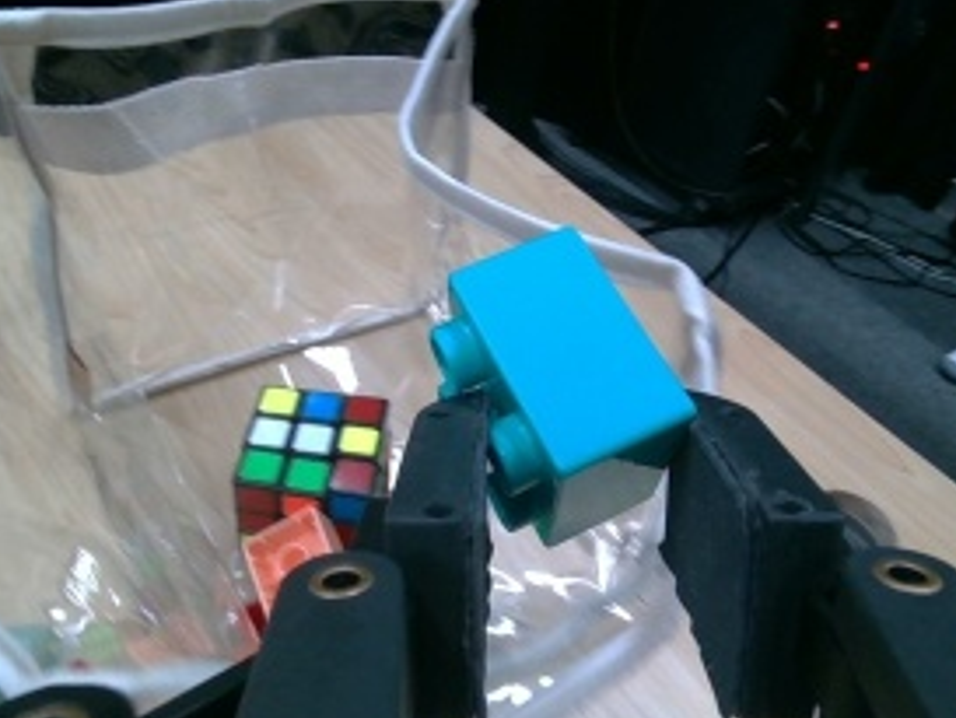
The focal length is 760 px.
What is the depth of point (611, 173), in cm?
186.3
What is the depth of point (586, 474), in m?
0.091
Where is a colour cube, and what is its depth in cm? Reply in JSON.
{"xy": [313, 436], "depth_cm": 31.9}
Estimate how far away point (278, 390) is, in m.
0.335
